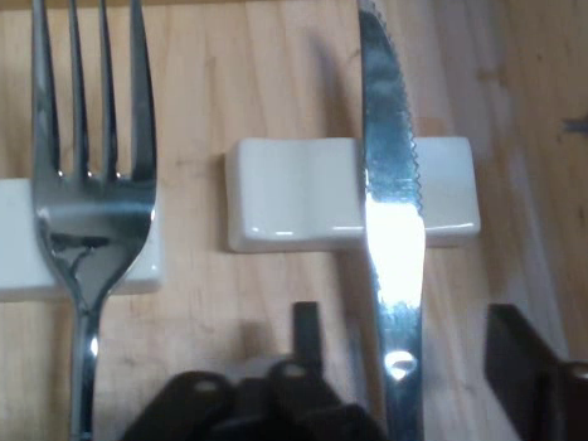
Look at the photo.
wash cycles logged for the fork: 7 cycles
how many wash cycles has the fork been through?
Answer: The fork has 7 wash cycles logged.
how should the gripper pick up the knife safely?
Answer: Grip it by the smooth handle, keep clear of the serrated edge, and close firmly because the polished metal may slip.
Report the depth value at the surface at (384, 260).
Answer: 22.2cm
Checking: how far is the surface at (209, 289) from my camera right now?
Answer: 22.5cm
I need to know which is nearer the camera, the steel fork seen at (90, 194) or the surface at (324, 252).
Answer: The steel fork seen at (90, 194)
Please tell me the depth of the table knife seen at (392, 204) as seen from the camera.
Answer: 22.3cm
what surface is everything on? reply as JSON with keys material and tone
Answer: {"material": "wood", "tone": "light"}
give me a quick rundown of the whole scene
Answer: A shiny metal fork is on the left and a serrated knife is on the right, each lying across a glossy white block. They're on a light wooden surface. Blurry dark parts, probably the gripper, show along the bottom edge.
